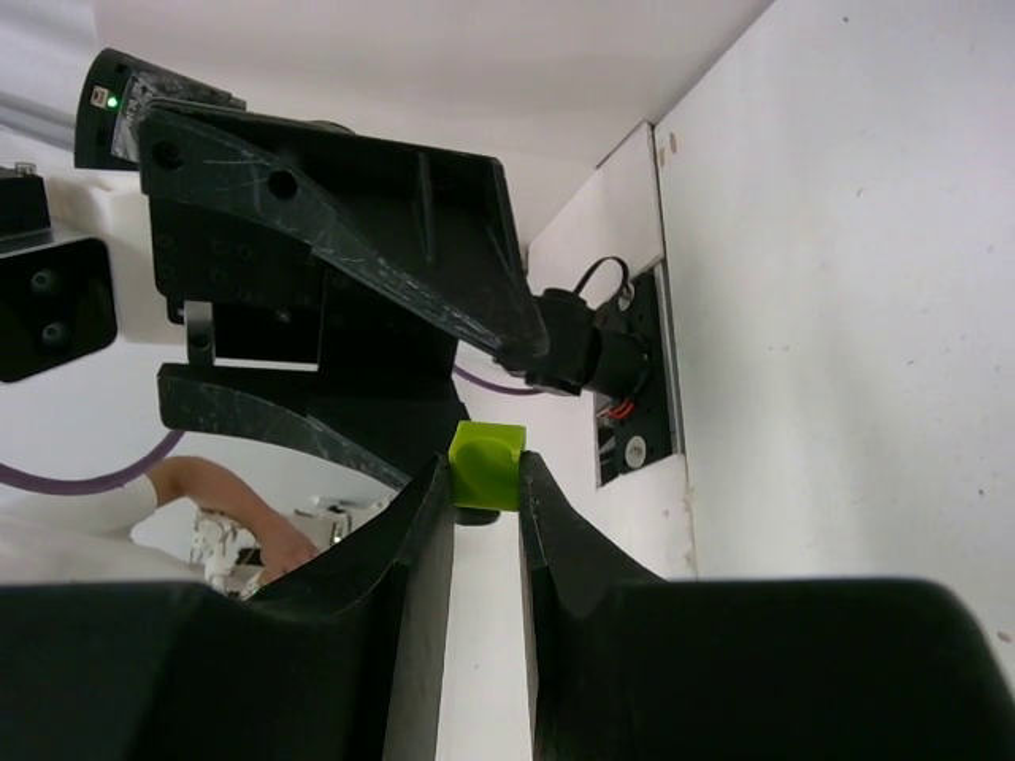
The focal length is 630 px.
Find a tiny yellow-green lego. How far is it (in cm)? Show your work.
Location: (484, 455)
Edge pixels: (481, 508), (489, 423)
Apparent size = sqrt((489 - 481)**2 + (508 - 423)**2) = 85 px
Physical size ~ 2.0 cm
Depth = focal length * physical size / apparent size = 630 * 2.0 / 85 = 14.8 cm
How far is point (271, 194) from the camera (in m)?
0.17
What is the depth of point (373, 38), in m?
0.62
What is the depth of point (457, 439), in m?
0.14
